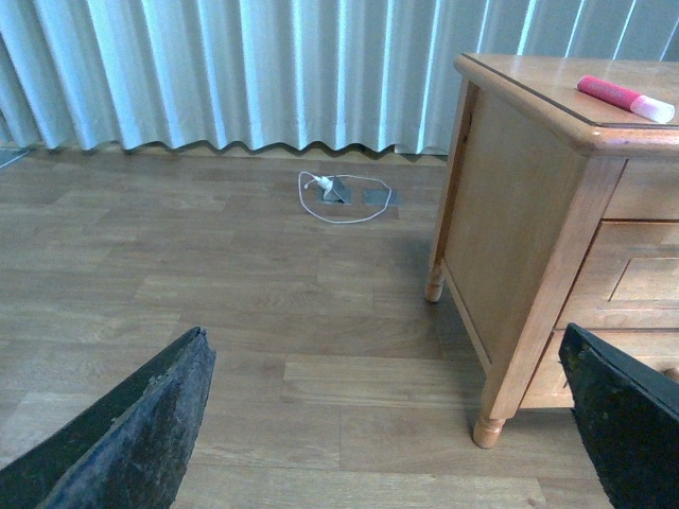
how far apart the spot at pixel (317, 213) and the spot at pixel (393, 18)
Give it in m. Round it. Number only.
0.7
what is distance between the spot at pixel (492, 120) and the spot at pixel (230, 74)
Give it in m. Round it. Number only.
1.2
What distance is there between the spot at pixel (538, 216) and the spot at pixel (318, 274)? Give it in m. Round it. Number only.
0.7
Need to know if the spot at pixel (317, 213) is further from the camera than the spot at pixel (538, 216). Answer yes or no.
Yes
which of the spot at pixel (492, 120) and the spot at pixel (318, 274) does the camera see from farther away
spot at pixel (318, 274)
I'd like the distance from the camera to the spot at pixel (186, 83). Give it in m. Round it. Number only.
1.5
